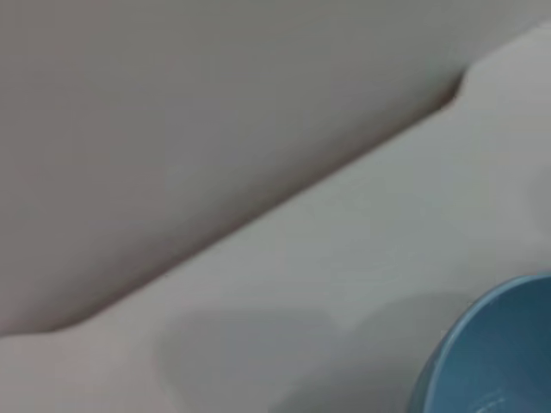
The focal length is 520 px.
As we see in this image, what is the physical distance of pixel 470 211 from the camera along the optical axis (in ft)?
1.225

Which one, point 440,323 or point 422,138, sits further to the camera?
point 422,138

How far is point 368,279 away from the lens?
13.63 inches

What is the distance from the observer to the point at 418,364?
12.23 inches

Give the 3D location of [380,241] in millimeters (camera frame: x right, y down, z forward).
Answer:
(77, 23, 363)

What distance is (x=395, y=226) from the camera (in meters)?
0.369

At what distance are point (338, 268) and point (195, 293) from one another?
0.096 meters

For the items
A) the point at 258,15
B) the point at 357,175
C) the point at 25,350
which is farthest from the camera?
the point at 357,175

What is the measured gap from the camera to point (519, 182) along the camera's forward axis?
38.6 centimetres

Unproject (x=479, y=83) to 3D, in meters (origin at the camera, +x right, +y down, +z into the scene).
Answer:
(0.177, -0.105, 0.446)

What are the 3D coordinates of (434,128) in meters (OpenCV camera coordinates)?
(0.131, -0.064, 0.420)

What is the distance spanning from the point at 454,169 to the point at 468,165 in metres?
0.012

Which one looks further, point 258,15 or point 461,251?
point 461,251

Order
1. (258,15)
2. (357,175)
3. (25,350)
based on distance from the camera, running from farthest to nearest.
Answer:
(357,175)
(25,350)
(258,15)

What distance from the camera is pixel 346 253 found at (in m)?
0.358

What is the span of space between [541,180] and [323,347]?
0.206 metres

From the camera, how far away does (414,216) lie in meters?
0.373

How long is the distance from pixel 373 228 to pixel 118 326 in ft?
0.598

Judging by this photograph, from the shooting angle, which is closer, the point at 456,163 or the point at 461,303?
the point at 461,303

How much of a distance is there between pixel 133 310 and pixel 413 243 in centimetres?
19.2

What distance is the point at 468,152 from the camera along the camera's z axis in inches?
15.93

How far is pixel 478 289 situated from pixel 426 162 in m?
0.108

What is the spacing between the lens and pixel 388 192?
38.6 cm
